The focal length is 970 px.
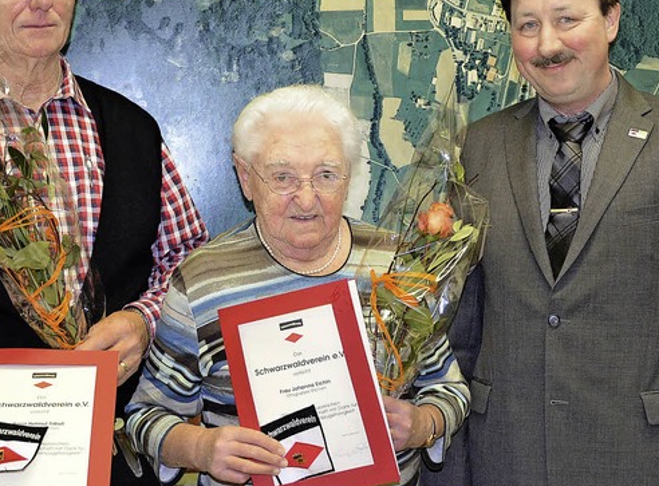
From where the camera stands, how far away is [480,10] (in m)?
2.80

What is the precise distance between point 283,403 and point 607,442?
2.63 ft

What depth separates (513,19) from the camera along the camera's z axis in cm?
220

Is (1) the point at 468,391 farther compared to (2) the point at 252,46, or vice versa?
(2) the point at 252,46

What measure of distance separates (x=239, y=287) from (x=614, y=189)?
0.85 metres

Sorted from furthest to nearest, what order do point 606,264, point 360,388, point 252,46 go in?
point 252,46, point 606,264, point 360,388

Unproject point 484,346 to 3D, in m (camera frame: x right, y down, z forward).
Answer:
(0.35, 0.23, 2.22)

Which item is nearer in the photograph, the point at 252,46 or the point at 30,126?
the point at 30,126

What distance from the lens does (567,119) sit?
2228 millimetres

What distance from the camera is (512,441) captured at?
2.16 metres

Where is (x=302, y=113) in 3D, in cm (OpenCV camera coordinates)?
(-5, -25, 187)

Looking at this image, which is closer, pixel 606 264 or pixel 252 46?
pixel 606 264

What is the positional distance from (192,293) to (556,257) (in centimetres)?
81

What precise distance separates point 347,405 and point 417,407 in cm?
21

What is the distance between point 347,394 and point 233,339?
0.73ft

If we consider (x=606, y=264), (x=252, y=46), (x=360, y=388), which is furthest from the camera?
(x=252, y=46)

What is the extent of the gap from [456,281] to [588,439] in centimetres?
52

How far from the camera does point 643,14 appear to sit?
2844mm

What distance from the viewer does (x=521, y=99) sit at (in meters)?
2.86

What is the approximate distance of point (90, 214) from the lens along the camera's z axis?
200 centimetres

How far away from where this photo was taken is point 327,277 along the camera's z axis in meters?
1.88

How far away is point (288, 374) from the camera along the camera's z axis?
5.58ft

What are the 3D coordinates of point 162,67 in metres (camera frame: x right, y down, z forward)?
(-0.47, -0.50, 2.71)
